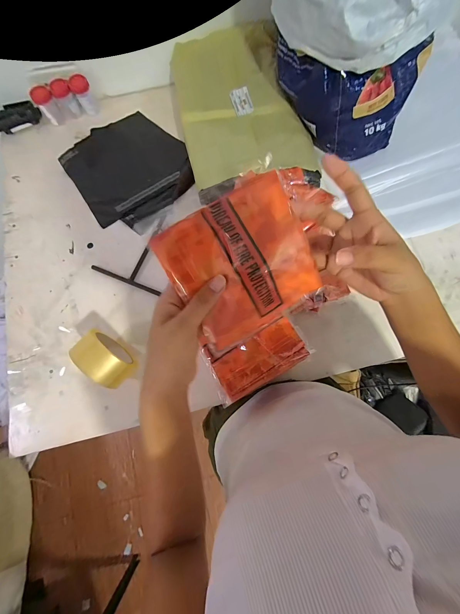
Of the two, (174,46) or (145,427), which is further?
(174,46)

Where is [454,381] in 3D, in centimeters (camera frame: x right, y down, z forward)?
(24.7, 8.2, 27.4)

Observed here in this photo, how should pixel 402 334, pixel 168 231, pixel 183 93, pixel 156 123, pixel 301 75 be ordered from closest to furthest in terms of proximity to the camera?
pixel 168 231
pixel 402 334
pixel 301 75
pixel 183 93
pixel 156 123

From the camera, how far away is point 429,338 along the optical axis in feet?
0.891

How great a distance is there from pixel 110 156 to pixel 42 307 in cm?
38.5

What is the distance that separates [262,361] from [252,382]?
30 mm

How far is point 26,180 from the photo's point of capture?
23.20 inches

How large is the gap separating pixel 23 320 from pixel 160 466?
0.460 metres

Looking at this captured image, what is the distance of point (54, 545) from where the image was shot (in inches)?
43.72

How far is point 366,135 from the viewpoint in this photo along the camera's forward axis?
0.515 meters

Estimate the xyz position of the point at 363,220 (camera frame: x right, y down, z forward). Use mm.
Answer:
(125, -80, 233)

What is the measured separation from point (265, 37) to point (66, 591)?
203.8 cm

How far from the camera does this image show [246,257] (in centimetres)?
21.9

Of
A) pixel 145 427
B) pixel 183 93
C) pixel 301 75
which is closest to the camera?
pixel 145 427

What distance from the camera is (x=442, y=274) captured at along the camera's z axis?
0.529 metres

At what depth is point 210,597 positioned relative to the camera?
0.166 m

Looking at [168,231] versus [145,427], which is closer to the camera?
[168,231]

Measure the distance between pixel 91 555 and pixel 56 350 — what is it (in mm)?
1254

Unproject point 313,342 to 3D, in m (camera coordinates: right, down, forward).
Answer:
(0.164, 0.070, 0.493)

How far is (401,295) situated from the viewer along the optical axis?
24.9 centimetres

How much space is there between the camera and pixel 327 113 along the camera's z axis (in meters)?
0.494

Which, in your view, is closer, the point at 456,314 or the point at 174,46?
the point at 456,314

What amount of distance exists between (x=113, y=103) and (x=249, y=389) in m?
0.755
